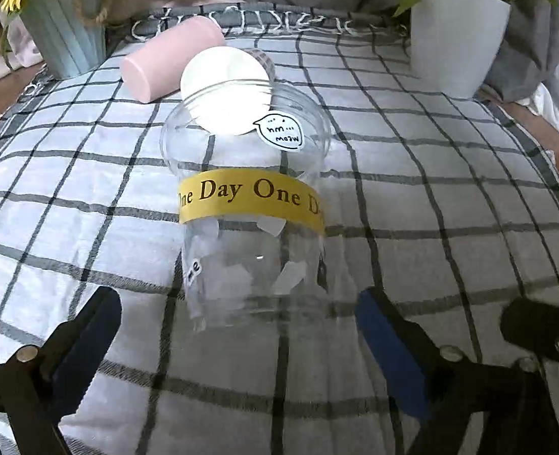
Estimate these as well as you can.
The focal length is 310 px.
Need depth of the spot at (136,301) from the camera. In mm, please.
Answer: Somewhere near 157 millimetres.
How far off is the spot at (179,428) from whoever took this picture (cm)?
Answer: The spot at (179,428) sits about 11.7 centimetres away.
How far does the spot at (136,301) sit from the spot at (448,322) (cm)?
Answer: That's roughly 17.9 centimetres.
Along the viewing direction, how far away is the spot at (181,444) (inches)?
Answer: 4.4 inches from the camera.
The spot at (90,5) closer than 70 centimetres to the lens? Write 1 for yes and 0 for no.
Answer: 1
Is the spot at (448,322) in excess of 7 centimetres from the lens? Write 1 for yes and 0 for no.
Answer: 1
